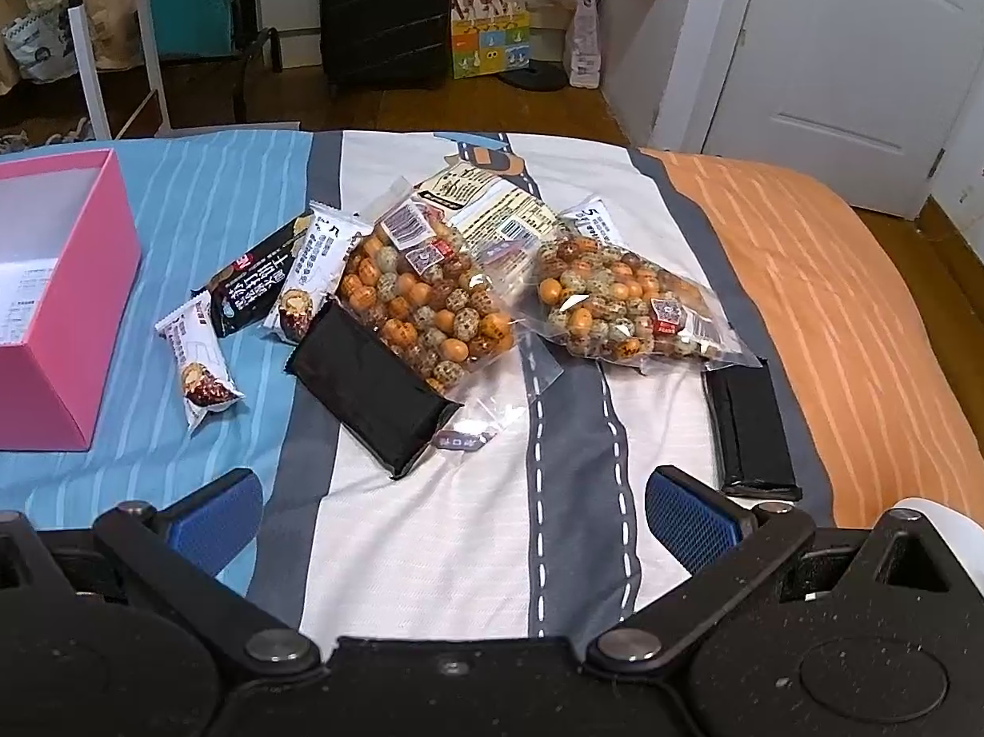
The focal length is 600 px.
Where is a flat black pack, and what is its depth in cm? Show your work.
Location: (370, 392)
Edges: (340, 424), (397, 355)
Apparent size = √((397 − 340)² + (424 − 355)²) = 89 px
Actual size ≈ 5.6 cm
Distance from the camera = focal length × actual size / apparent size = 600 × 5.6 / 89 = 37.8 cm
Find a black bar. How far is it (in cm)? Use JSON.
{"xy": [254, 284], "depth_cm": 41.5}
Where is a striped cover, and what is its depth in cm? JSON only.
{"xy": [843, 280], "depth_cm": 47.6}
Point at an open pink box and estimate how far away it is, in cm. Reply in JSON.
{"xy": [58, 336], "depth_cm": 30.3}
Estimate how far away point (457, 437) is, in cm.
35.9
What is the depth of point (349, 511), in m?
0.32
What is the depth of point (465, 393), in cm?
38.1
